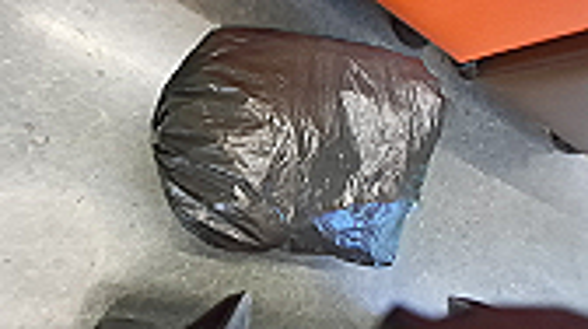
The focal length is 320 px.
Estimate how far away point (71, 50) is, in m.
0.406
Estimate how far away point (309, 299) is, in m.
0.559
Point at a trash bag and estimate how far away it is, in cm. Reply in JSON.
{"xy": [295, 120], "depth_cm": 32.5}
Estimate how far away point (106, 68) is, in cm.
42.3
